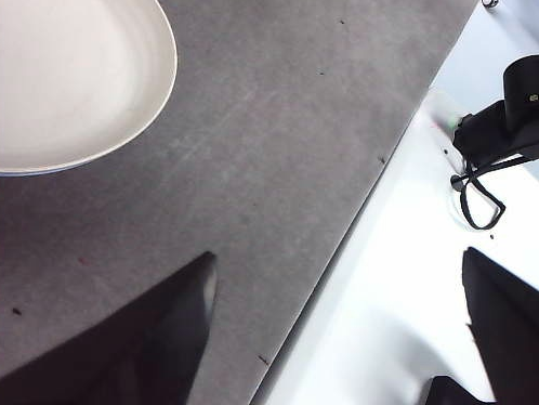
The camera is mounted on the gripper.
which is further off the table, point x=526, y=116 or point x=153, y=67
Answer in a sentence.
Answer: Point x=526, y=116 is higher.
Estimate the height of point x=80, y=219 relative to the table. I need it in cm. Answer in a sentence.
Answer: Its height is 0.0 cm.
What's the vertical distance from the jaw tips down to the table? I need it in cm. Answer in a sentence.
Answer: The drop is 24.5 cm.
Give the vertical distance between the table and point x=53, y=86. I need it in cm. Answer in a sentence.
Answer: Its height is 1.7 cm.
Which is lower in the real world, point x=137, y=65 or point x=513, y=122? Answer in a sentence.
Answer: Point x=137, y=65 is lower.
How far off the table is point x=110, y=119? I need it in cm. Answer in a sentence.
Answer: It's 1.6 cm up.
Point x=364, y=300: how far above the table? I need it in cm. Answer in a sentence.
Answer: It's 0.0 cm up.
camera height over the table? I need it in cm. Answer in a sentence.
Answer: The camera is at 34.6 cm.
